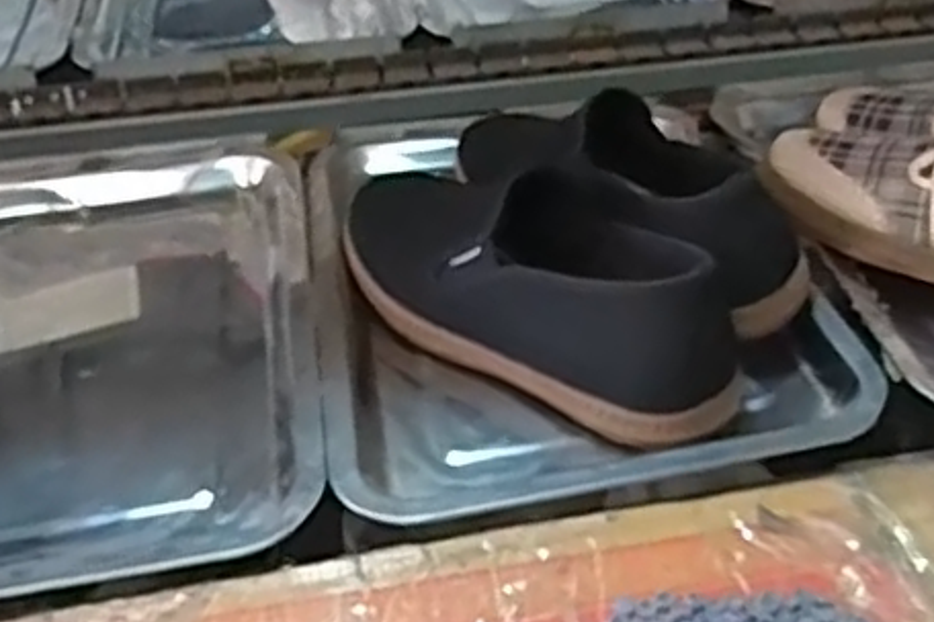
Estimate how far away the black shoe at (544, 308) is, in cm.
60.0
